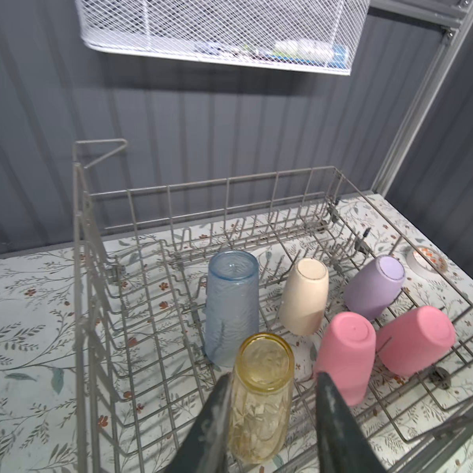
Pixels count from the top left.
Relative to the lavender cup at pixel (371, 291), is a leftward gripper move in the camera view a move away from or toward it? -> away from
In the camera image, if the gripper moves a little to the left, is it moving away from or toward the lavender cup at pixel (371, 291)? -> away from
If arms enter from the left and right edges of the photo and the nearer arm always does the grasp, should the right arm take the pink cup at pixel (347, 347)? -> yes
